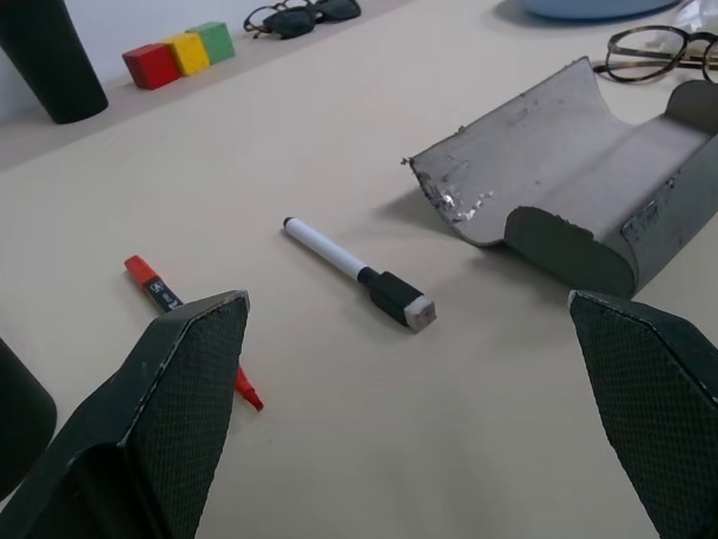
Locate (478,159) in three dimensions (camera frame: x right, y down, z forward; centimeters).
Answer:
(6.2, -5.7, 24.0)

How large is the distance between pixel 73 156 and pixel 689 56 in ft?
1.658

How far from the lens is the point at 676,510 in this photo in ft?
0.221

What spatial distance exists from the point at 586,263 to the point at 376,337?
86 mm

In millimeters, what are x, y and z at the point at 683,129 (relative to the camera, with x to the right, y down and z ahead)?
(182, -79, 255)

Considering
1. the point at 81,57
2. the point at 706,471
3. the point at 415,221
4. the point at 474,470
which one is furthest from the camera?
the point at 81,57

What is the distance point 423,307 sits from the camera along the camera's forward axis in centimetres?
18.2

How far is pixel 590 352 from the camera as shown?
94 mm

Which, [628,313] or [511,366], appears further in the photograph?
[511,366]

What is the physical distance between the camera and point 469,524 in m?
0.122

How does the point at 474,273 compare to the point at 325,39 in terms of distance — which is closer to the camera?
the point at 474,273

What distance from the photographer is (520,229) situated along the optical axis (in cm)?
19.4

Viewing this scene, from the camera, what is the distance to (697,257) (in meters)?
0.184

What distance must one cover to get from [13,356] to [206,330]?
0.457ft

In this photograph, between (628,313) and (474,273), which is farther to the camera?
(474,273)

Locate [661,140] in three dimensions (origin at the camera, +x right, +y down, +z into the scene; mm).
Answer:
(165, -70, 248)

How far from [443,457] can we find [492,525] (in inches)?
0.92

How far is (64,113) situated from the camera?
0.501 meters

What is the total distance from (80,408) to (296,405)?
11.0cm

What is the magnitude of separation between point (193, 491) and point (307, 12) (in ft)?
2.250

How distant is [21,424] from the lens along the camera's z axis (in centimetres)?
16.9

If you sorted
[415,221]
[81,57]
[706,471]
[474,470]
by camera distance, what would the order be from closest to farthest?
1. [706,471]
2. [474,470]
3. [415,221]
4. [81,57]

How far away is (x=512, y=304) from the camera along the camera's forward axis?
18.4 cm
